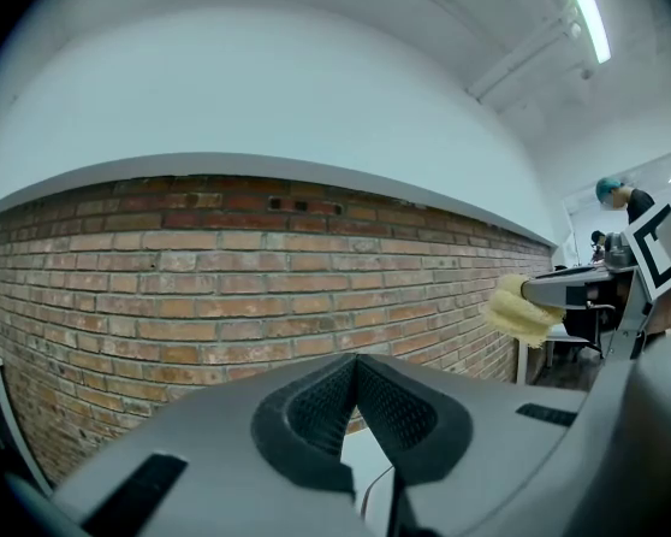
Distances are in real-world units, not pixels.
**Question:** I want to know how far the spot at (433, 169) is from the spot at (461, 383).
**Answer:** 71.3 cm

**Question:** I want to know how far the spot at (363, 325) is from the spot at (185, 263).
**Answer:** 52.3 cm

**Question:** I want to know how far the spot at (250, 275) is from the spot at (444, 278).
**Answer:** 70.2 cm

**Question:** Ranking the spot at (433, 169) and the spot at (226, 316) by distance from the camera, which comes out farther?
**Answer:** the spot at (433, 169)

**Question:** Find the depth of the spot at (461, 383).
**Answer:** 5.6 cm

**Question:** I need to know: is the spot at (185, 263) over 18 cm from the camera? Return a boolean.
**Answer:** true

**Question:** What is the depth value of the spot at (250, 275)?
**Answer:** 45.6 cm

